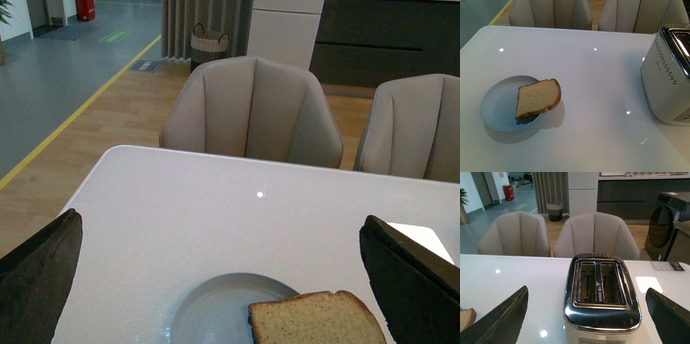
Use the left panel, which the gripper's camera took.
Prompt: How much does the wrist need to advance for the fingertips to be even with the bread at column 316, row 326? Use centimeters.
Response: 16.0 cm more.

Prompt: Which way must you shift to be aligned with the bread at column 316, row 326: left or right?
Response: It's right for the bread at column 316, row 326.

